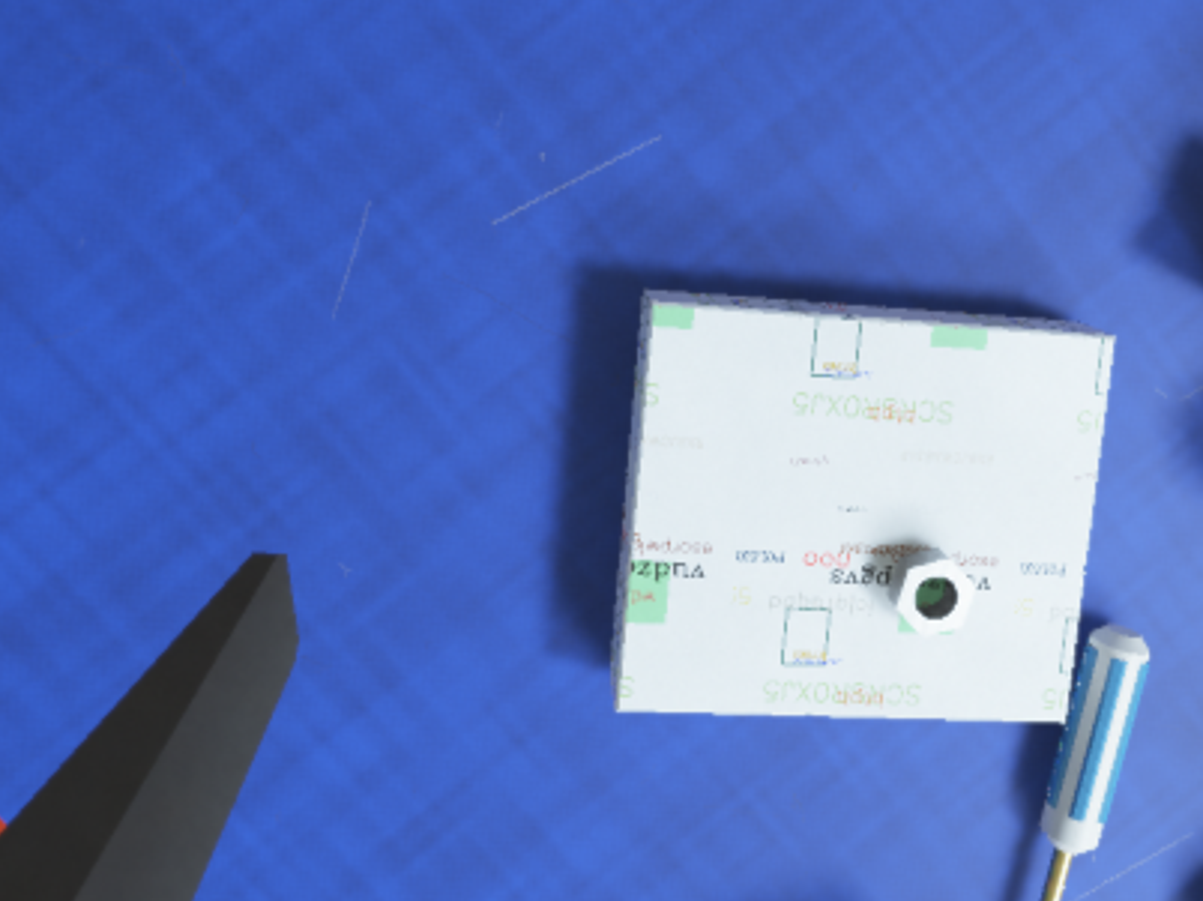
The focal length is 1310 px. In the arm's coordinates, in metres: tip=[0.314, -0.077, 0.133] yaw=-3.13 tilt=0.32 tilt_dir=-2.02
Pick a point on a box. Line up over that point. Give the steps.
Box: at (842, 489)
Spot straight below the gripper: (636, 322)
Gap right in the picture: about 0.045 m
Gap up in the picture: about -0.035 m
Picture right, in the arm's axes = (cos(yaw), sin(yaw)) = (cos(-3.13), sin(-3.13)) = (-1.000, -0.012)
Picture up, in the arm's axes = (-sin(yaw), cos(yaw)) = (0.012, -1.000)
Move = gap right * picture right + gap up * picture up = 0.045 * (-1.000, -0.012) + (-0.035) * (0.012, -1.000) = (-0.045, 0.034) m
Goal = tip + move = (0.314, -0.077) + (-0.045, 0.034) = (0.269, -0.043) m
Distance to move = sqrt((-0.045)^2 + 0.034^2) = 0.056 m
Lined up already (within 0.02 m)? 0.056 >= 0.02, so no
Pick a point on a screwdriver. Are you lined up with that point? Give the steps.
Screwdriver: at (1078, 797)
Spot straight below the gripper: (636, 322)
Gap right in the picture: about 0.107 m
Gap up in the picture: about -0.114 m
Picture right, in the arm's axes = (cos(yaw), sin(yaw)) = (cos(-3.13), sin(-3.13)) = (-1.000, -0.012)
Picture up, in the arm's axes = (-sin(yaw), cos(yaw)) = (0.012, -1.000)
Move = gap right * picture right + gap up * picture up = 0.107 * (-1.000, -0.012) + (-0.114) * (0.012, -1.000) = (-0.108, 0.113) m
Goal = tip + move = (0.314, -0.077) + (-0.108, 0.113) = (0.206, 0.036) m
Distance to move = sqrt((-0.108)^2 + 0.113^2) = 0.156 m
Lined up (within 0.02 m)? 0.156 >= 0.02, so no
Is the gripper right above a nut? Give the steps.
Nut: at (938, 612)
Spot straight below the gripper: (636, 322)
Gap right in the picture: about 0.065 m
Gap up in the picture: about -0.062 m
Picture right, in the arm's axes = (cos(yaw), sin(yaw)) = (cos(-3.13), sin(-3.13)) = (-1.000, -0.012)
Picture up, in the arm's axes = (-sin(yaw), cos(yaw)) = (0.012, -1.000)
Move = gap right * picture right + gap up * picture up = 0.065 * (-1.000, -0.012) + (-0.062) * (0.012, -1.000) = (-0.066, 0.061) m
Goal = tip + move = (0.314, -0.077) + (-0.066, 0.061) = (0.248, -0.016) m
Distance to move = sqrt((-0.066)^2 + 0.061^2) = 0.090 m
Lined up (within 0.02 m)? 0.090 >= 0.02, so no
